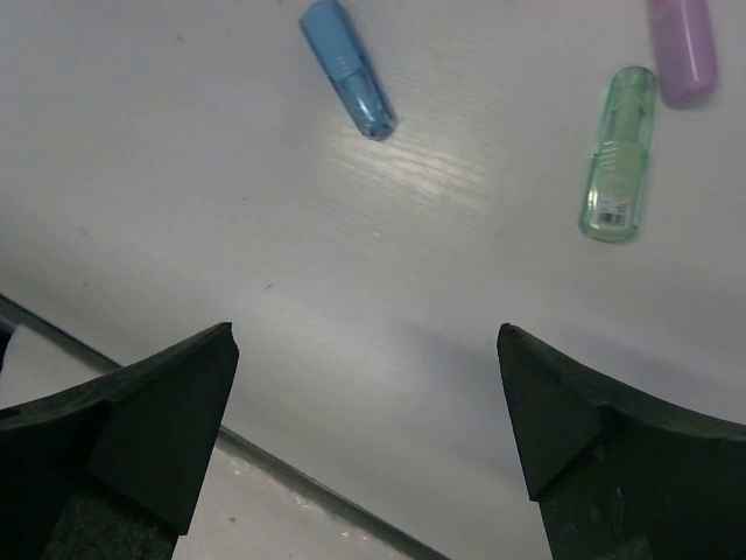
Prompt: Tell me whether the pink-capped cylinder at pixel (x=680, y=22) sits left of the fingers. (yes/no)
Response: no

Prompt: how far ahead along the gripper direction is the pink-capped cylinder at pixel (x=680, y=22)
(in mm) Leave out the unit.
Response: 142

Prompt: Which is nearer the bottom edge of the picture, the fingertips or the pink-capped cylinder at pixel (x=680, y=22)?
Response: the fingertips

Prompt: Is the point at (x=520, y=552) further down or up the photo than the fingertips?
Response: down

